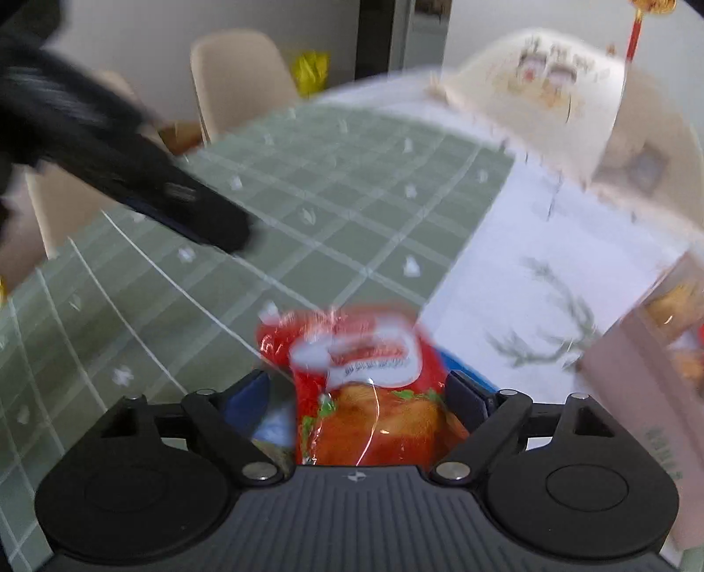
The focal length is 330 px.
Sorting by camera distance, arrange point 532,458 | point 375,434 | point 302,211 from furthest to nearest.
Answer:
point 302,211
point 375,434
point 532,458

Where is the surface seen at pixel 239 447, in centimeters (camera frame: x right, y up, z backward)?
(-2.6, -3.3, -6.3)

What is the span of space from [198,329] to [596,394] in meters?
0.279

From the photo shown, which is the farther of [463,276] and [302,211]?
[302,211]

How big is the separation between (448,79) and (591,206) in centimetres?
40.3

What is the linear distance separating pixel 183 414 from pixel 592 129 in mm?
572

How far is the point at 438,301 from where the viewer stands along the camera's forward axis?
0.226 meters

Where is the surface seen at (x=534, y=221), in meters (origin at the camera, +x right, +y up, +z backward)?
(0.186, 0.080, -0.301)

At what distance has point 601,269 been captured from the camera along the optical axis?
0.866ft

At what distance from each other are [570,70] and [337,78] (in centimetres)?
267.8

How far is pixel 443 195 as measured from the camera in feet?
1.021

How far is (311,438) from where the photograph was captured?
0.389 ft

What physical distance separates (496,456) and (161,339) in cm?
20.6

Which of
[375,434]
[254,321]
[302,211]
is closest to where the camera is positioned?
[375,434]

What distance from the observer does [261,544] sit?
38 millimetres

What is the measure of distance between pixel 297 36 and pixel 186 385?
8.594 feet

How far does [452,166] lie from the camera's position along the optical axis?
0.351m

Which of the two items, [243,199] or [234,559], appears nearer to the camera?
[234,559]

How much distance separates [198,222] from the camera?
0.332 ft

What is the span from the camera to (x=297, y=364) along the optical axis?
0.451ft

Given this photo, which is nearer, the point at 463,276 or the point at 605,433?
the point at 605,433

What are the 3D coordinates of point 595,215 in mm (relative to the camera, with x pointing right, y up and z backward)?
(288, 99, -310)

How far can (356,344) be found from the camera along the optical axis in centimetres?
14.4
